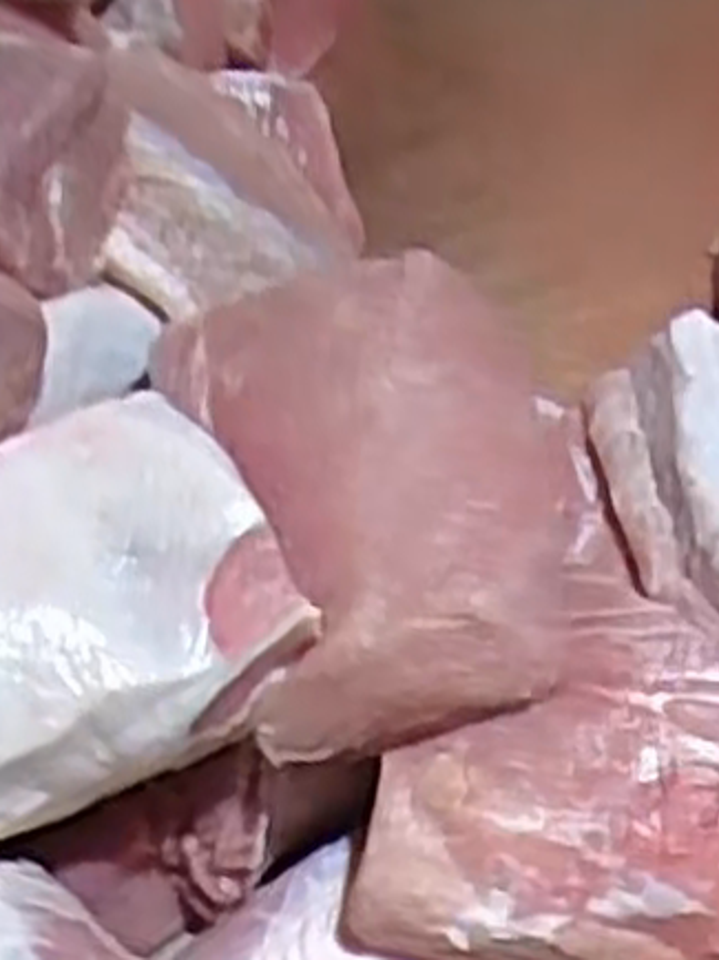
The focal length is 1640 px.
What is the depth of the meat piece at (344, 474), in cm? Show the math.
Endpoints: (320, 271), (450, 729)
Real size ≈ 16.8 cm
Size in the image = √((450 − 320)² + (729 − 271)²) = 476 px
Distance from the camera = focal length × real size ÷ size in the image = 1640 × 16.8 ÷ 476 = 57.9 cm
